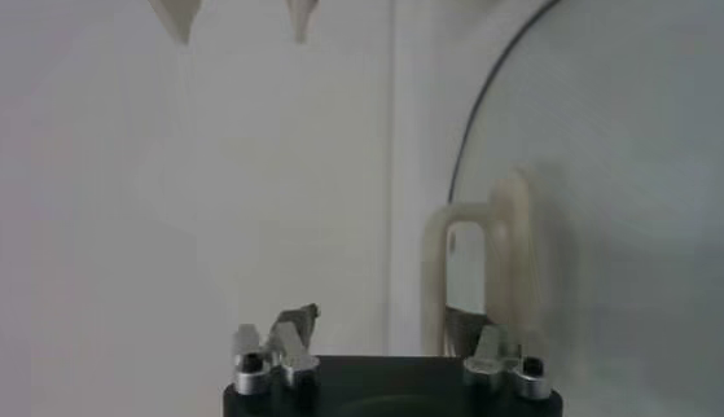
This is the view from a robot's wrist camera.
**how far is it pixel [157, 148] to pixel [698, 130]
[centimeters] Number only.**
50.1

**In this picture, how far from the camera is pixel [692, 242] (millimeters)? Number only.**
144

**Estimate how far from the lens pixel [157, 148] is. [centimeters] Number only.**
49.6

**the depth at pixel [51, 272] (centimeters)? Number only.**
48.1

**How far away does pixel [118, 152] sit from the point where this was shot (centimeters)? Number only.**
48.9

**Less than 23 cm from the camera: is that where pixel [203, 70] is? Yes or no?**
No.

